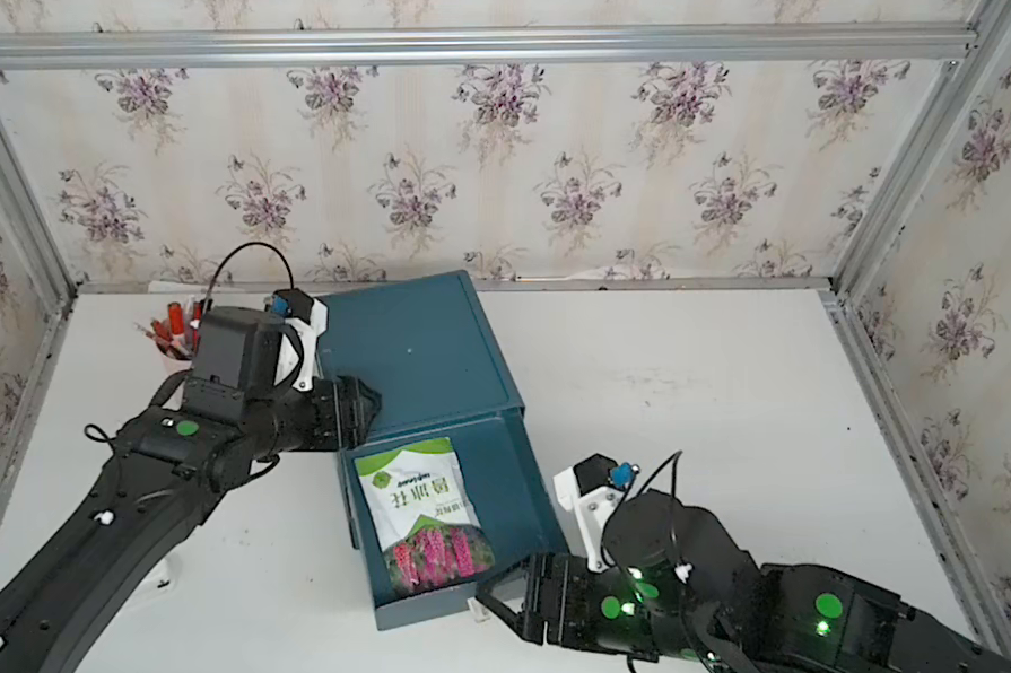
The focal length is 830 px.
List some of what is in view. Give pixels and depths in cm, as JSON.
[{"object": "teal drawer cabinet", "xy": [432, 352], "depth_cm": 86.1}]
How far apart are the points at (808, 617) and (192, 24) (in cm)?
87.7
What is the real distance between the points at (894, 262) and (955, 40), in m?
0.321
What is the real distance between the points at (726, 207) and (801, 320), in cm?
20.3
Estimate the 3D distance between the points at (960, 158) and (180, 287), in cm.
106.9
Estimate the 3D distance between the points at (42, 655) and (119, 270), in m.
0.882
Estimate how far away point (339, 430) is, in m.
0.719
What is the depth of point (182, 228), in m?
1.179
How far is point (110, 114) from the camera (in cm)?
104.3
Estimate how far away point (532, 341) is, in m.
1.213
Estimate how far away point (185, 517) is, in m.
0.556
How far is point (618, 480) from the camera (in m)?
0.643
